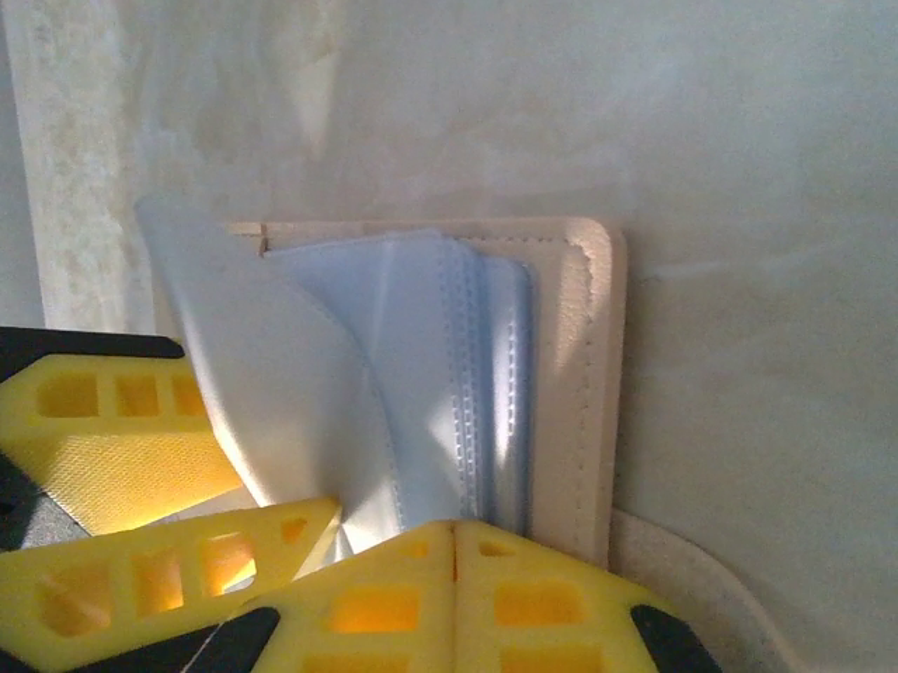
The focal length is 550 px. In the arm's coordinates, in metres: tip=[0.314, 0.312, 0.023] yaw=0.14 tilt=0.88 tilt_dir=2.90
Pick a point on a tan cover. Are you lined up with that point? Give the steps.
Tan cover: at (590, 365)
Where the gripper would land if lowered straight down: (494, 530)
Offset right in the picture ≈ 0.021 m
Offset up in the picture ≈ 0.034 m
Picture right, in the arm's axes = (cos(yaw), sin(yaw)) = (cos(0.14), sin(0.14)) = (0.990, 0.140)
Picture up, in the arm's axes = (-sin(yaw), cos(yaw)) = (-0.140, 0.990)
Move = offset right · picture right + offset up · picture up = 0.021 · (0.990, 0.140) + 0.034 · (-0.140, 0.990) = (0.016, 0.037) m
Goal = tip + move = (0.314, 0.312) + (0.016, 0.037) = (0.330, 0.349) m
Distance to move = √(0.016² + 0.037²) = 0.040 m
Lined up (within 0.02 m)? 0.040 ≥ 0.02, so no
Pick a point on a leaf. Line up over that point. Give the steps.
Leaf: at (267, 349)
Where the gripper would land if lowered straight down: (494, 530)
Offset right in the picture ≈ -0.037 m
Offset up in the picture ≈ 0.031 m
Picture right, in the arm's axes = (cos(yaw), sin(yaw)) = (cos(0.14), sin(0.14)) = (0.990, 0.140)
Picture up, in the arm's axes = (-sin(yaw), cos(yaw)) = (-0.140, 0.990)
Move = offset right · picture right + offset up · picture up = -0.037 · (0.990, 0.140) + 0.031 · (-0.140, 0.990) = (-0.041, 0.026) m
Goal = tip + move = (0.314, 0.312) + (-0.041, 0.026) = (0.273, 0.338) m
Distance to move = √((-0.041)² + 0.026²) = 0.049 m
Lined up already (within 0.02 m)? 0.049 ≥ 0.02, so no
